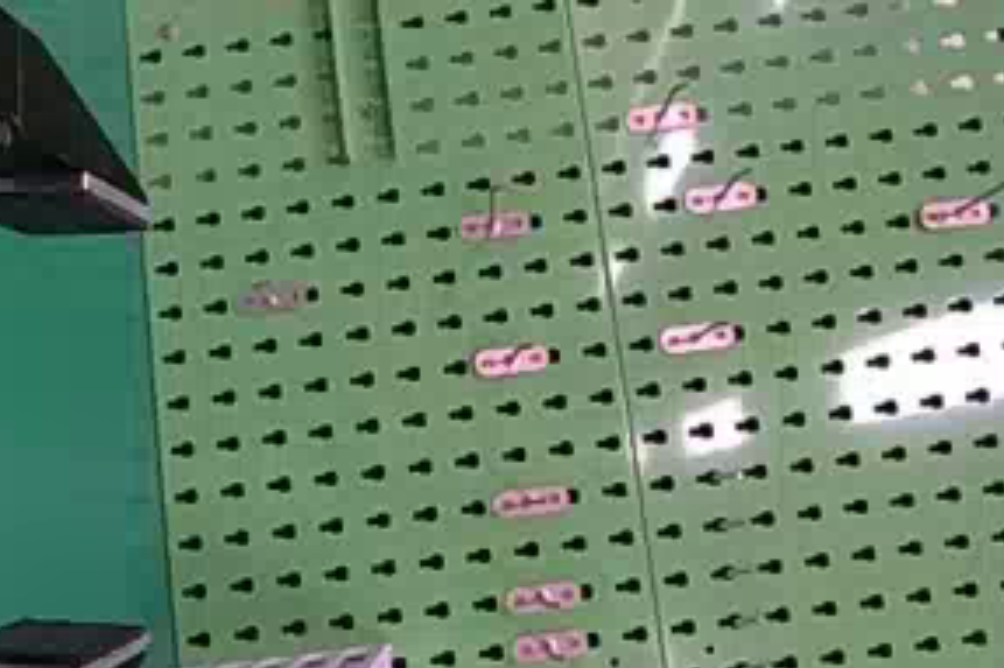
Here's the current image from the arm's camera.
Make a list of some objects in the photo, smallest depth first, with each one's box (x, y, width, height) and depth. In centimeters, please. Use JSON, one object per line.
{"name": "pink pegboard hook", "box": [514, 630, 77, 35], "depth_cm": 77.8}
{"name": "pink pegboard hook", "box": [507, 581, 77, 35], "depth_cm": 78.3}
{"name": "pink pegboard hook", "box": [490, 486, 84, 32], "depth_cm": 79.3}
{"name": "pink pegboard hook", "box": [472, 343, 81, 35], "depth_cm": 80.7}
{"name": "pink pegboard hook", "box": [658, 322, 84, 35], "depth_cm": 80.9}
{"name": "pink pegboard hook", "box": [920, 199, 77, 32], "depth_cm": 81.5}
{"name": "pink pegboard hook", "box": [238, 280, 77, 35], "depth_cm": 81.8}
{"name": "pink pegboard hook", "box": [462, 210, 73, 31], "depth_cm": 82.3}
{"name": "pink pegboard hook", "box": [686, 178, 77, 39], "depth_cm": 82.4}
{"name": "pink pegboard hook", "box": [626, 80, 77, 60], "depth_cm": 83.6}

